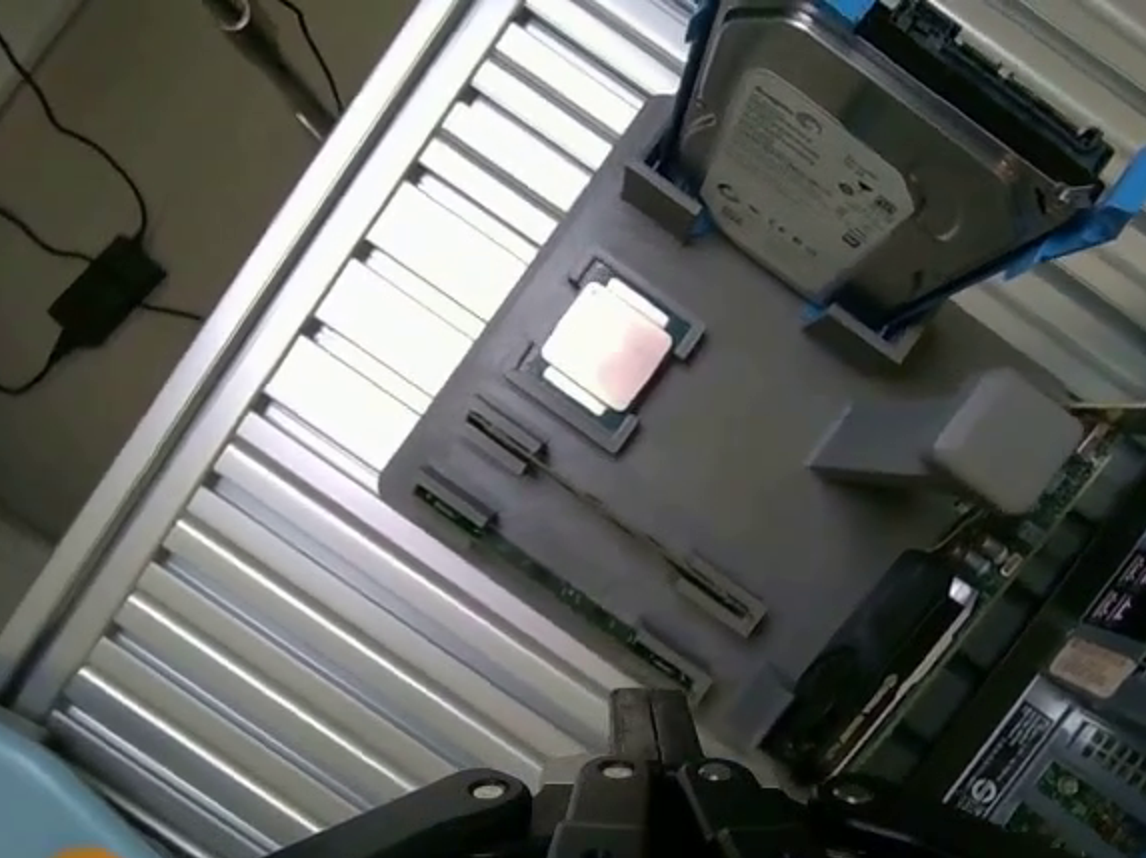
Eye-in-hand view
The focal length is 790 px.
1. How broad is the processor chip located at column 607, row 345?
My estimate is 4.2 cm.
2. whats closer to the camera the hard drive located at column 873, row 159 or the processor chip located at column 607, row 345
The hard drive.
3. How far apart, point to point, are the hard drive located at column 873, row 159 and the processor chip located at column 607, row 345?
Looks like 12.9 cm.
